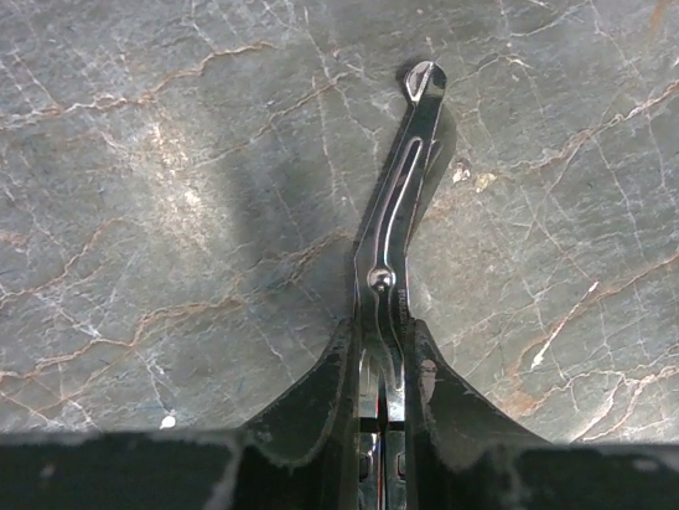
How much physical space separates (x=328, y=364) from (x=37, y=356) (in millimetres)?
84

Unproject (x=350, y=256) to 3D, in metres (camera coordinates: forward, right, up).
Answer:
(0.145, 0.003, 0.000)

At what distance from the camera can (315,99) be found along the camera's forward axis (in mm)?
133

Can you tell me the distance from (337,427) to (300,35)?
0.09m

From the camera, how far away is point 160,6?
124 mm

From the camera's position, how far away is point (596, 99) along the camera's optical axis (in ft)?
0.46

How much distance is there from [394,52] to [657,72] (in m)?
0.07

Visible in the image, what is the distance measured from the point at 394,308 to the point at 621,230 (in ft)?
0.23

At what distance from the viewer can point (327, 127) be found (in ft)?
0.44

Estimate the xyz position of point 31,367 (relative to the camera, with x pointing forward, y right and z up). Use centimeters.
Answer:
(14.7, -8.0, -3.0)

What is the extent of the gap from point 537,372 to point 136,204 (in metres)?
0.12

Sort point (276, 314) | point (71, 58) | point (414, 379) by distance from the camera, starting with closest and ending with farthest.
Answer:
point (414, 379)
point (71, 58)
point (276, 314)

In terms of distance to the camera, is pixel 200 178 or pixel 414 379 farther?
pixel 200 178

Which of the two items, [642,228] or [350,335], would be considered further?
[642,228]

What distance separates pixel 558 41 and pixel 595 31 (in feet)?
0.03

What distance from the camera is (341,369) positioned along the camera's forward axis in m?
0.11

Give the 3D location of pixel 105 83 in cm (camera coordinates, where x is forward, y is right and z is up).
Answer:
(12.8, -5.3, 3.9)

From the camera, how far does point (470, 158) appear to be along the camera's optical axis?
5.52 inches

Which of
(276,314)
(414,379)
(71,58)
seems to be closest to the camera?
(414,379)

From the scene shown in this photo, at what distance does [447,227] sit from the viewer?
0.478ft

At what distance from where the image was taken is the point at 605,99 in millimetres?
139

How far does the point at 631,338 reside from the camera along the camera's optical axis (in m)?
0.16
